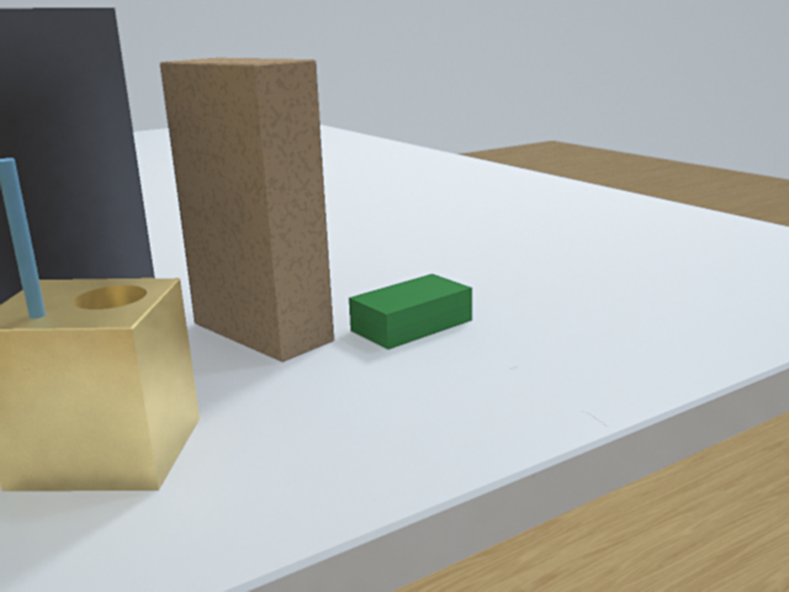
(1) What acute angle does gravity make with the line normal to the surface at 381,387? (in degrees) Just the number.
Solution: 0
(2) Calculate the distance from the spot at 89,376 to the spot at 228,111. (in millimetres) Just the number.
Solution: 157
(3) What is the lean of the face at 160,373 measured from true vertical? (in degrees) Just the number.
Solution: 0
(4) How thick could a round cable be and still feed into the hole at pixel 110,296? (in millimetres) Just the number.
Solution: 28
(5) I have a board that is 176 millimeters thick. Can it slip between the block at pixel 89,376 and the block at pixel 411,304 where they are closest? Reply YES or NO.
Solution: NO.
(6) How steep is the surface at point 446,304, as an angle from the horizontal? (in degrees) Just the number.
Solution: 89
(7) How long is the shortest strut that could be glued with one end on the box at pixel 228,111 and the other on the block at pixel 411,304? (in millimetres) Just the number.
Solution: 15
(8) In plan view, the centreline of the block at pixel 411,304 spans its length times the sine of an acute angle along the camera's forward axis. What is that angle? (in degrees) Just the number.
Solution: 38
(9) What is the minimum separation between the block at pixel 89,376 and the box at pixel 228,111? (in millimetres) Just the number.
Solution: 65
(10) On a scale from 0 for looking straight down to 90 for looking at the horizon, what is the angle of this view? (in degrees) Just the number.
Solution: 70
